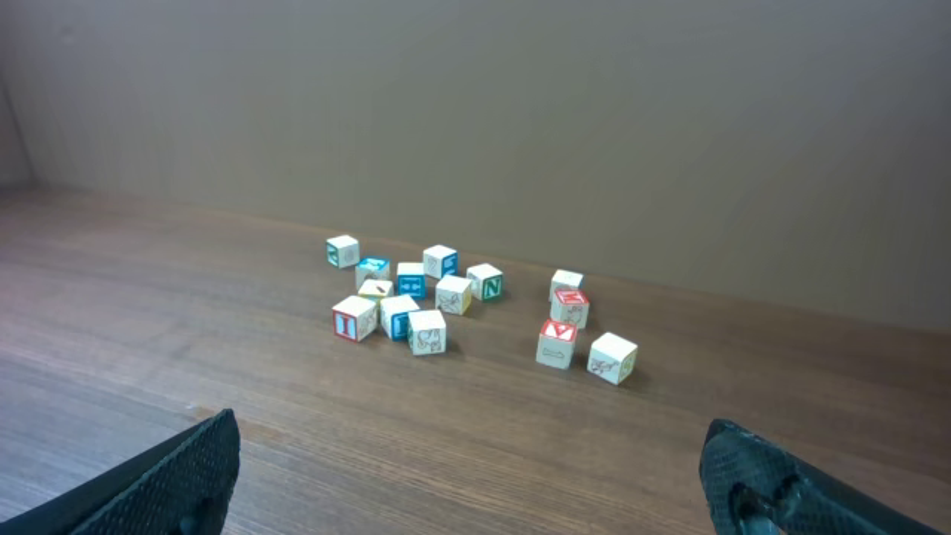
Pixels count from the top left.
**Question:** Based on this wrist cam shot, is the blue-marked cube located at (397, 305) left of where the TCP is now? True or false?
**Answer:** true

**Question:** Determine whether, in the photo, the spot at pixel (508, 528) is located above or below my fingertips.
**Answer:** The spot at pixel (508, 528) appears below the fingertips in the photo.

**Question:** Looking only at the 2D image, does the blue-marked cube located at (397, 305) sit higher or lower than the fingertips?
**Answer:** The blue-marked cube located at (397, 305) is higher in the 2D image.

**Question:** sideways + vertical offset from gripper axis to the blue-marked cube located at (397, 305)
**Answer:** It's 7.3 cm left and 15.7 cm down in the gripper's frame.

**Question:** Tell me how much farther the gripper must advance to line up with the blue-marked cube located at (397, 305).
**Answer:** 33.7 cm in the pointing direction.

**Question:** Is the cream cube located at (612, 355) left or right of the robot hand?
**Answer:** Looks like right.

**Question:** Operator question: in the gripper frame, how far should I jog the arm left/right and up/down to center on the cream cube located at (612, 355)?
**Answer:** The in-plane displacement from the gripper axis to the cream cube located at (612, 355) amounts to 12.0 cm right and 17.1 cm down.

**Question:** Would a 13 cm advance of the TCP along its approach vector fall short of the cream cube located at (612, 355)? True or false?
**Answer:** true

